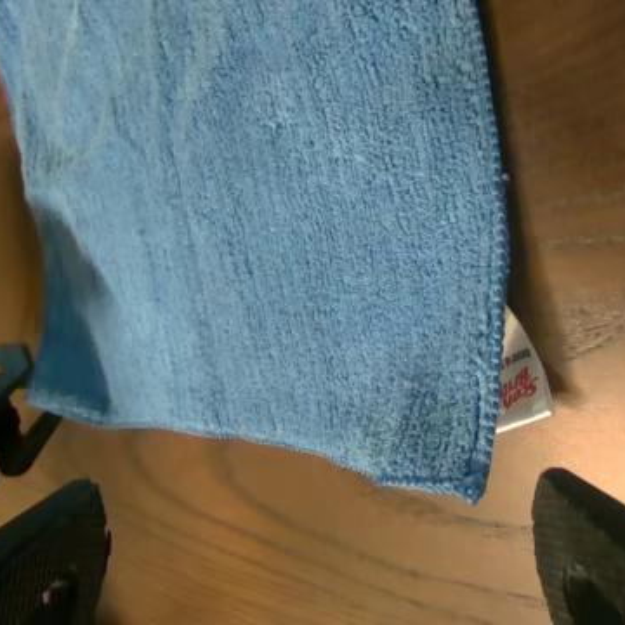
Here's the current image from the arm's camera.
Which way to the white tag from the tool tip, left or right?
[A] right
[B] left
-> A
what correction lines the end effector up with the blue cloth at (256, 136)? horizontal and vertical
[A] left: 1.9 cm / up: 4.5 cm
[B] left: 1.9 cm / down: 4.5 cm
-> A
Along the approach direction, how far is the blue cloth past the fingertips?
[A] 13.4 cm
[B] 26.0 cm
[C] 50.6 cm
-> A
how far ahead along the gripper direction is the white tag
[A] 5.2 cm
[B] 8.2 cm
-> A
